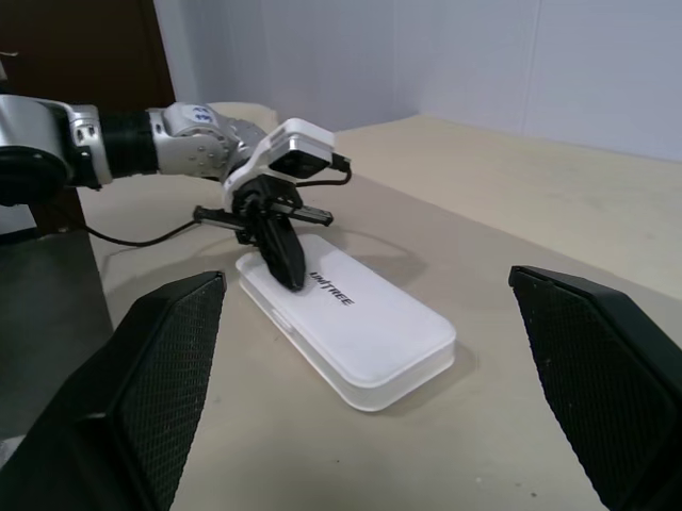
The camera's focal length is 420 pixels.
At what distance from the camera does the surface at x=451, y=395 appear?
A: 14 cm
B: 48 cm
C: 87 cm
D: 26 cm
D
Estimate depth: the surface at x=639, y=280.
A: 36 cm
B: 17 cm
A
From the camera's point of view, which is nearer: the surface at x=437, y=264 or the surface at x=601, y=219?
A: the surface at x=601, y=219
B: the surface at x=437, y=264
B
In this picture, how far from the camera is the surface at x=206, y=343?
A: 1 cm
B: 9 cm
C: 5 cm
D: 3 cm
B
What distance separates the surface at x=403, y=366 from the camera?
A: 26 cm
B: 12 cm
A
